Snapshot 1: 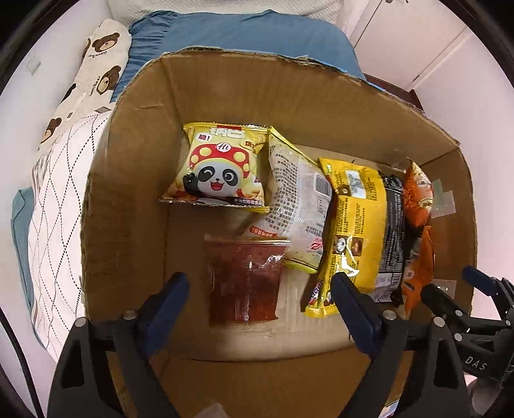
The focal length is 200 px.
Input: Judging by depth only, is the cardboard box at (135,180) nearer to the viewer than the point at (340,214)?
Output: Yes.
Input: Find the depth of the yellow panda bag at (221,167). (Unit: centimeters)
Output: Roughly 13.7 centimeters.
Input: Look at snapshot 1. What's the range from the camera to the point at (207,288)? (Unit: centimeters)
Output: Roughly 16.3 centimeters.
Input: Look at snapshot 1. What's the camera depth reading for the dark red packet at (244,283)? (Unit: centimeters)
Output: Roughly 14.5 centimeters.
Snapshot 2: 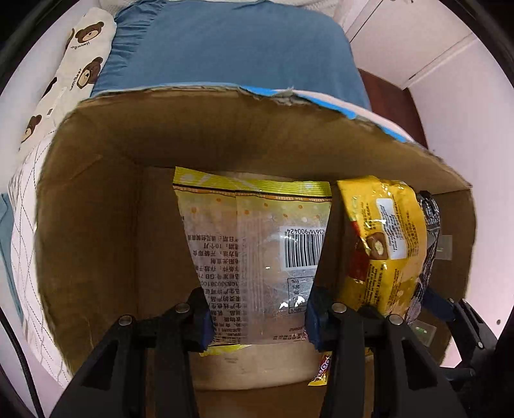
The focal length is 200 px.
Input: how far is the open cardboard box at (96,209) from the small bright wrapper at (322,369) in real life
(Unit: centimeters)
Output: Roughly 24.0 centimeters.
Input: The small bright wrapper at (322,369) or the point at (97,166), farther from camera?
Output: The small bright wrapper at (322,369).
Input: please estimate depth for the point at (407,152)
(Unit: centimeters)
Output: Roughly 9.2 centimeters.
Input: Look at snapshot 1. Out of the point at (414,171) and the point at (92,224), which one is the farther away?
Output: The point at (414,171).
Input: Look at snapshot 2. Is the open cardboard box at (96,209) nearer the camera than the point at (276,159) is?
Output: Yes.
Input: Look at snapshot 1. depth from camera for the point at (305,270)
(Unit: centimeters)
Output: Roughly 17.6 centimeters.
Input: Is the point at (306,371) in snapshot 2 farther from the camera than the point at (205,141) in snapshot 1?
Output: Yes.
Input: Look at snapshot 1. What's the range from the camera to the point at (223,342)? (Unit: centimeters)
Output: Roughly 15.6 centimeters.
